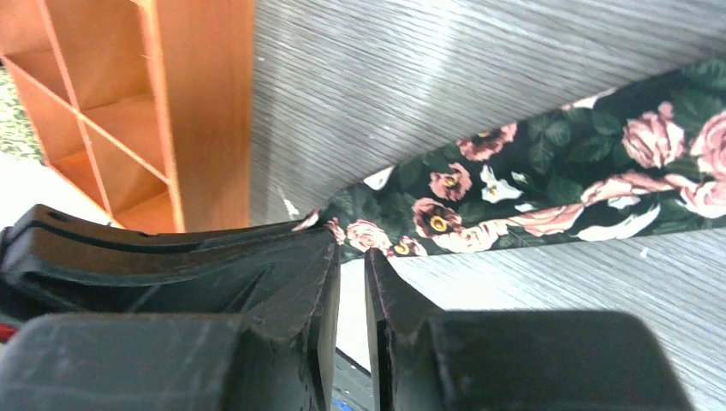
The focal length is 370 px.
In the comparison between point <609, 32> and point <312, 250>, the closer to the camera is point <609, 32>.
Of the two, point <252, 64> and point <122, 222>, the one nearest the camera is point <252, 64>.
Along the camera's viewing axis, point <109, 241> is 13.8 cm out.
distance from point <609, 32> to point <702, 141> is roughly 3.7 cm
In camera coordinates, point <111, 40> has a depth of 20.2 cm.
